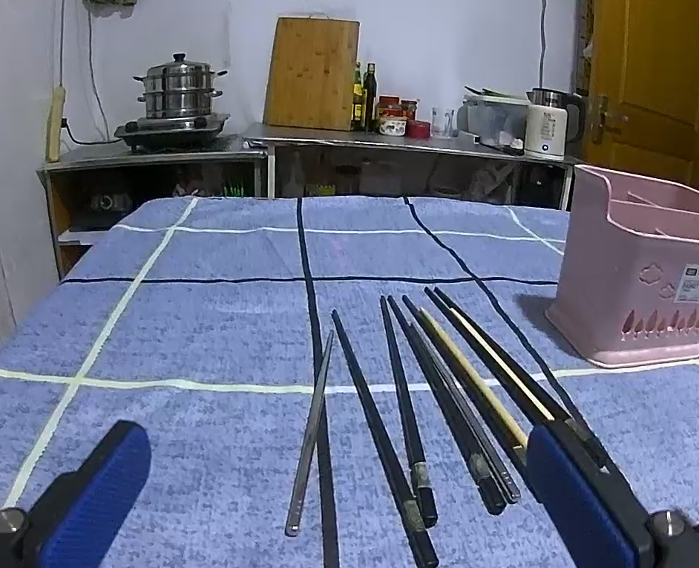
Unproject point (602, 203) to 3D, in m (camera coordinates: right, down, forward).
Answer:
(0.190, -0.061, 0.302)

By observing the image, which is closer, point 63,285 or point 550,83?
point 63,285

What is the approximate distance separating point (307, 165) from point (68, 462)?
59.56 inches

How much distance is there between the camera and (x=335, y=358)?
1.028ft

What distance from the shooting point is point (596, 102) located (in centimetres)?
140.0

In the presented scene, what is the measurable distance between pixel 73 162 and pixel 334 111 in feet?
3.037

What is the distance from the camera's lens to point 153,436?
0.225 meters

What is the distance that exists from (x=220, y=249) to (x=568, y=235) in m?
0.350

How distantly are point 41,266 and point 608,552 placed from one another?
5.086ft

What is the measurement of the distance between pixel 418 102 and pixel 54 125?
1321 mm

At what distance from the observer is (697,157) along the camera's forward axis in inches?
60.72

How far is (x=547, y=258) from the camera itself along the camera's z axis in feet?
1.701

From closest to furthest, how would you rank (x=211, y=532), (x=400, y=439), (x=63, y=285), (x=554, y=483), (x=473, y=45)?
(x=554, y=483)
(x=211, y=532)
(x=400, y=439)
(x=63, y=285)
(x=473, y=45)

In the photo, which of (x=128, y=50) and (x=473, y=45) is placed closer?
(x=128, y=50)

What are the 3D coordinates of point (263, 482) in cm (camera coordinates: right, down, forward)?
(-4.2, 9.8, 20.7)

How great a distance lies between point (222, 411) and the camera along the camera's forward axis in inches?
9.93

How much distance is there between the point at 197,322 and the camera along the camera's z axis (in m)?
0.338

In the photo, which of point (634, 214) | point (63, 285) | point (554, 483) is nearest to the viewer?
point (554, 483)

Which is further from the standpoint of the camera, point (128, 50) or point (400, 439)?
point (128, 50)

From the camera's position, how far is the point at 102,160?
1.180 meters

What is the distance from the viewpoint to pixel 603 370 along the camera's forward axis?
31.2cm

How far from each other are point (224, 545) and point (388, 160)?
5.332 ft

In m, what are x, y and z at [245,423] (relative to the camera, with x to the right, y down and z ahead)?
(-0.058, 0.079, 0.245)
